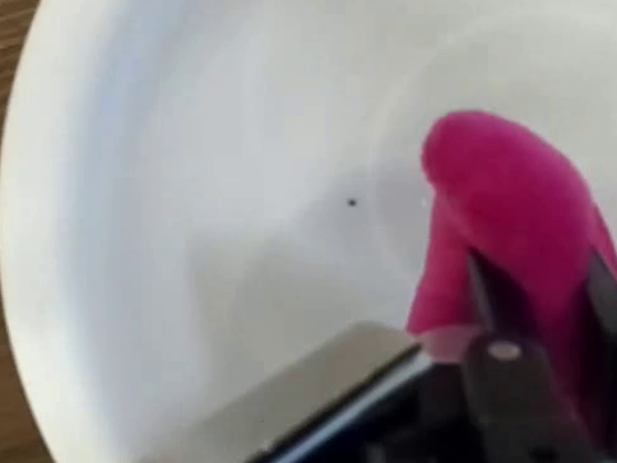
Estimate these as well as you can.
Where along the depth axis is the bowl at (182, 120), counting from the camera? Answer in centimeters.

19.5 cm

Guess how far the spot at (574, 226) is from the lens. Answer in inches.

6.3 in

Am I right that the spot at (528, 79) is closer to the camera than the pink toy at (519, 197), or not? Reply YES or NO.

NO

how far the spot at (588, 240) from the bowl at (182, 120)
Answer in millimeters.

86 mm

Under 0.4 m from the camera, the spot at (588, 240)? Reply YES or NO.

YES

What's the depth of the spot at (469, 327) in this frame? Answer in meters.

0.149 m

